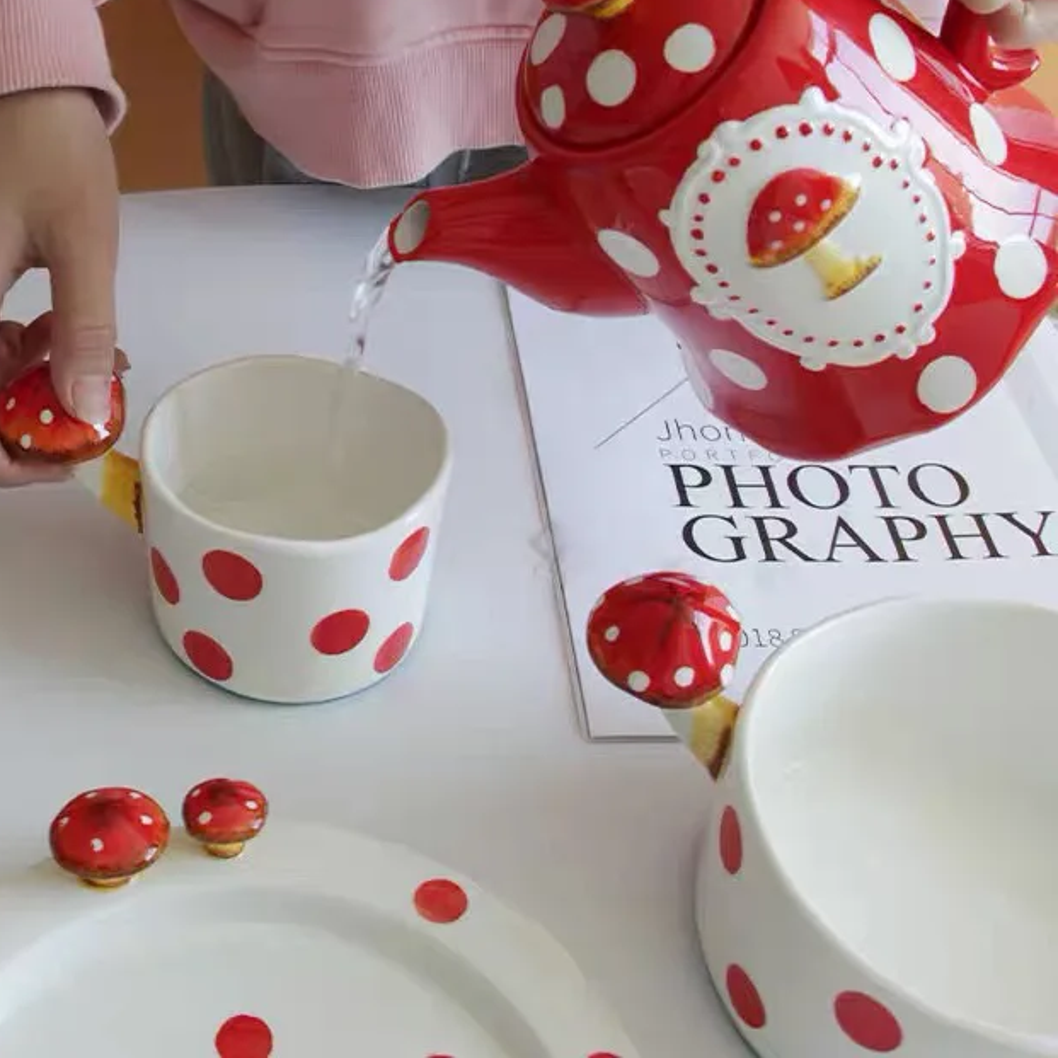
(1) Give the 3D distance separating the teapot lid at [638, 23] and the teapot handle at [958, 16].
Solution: about 95 mm
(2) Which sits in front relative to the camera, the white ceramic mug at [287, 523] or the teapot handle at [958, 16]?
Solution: the teapot handle
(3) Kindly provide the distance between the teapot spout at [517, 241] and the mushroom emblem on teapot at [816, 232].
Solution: about 100 mm
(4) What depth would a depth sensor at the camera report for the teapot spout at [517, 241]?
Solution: about 708 mm
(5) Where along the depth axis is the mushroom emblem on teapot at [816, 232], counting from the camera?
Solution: about 641 mm
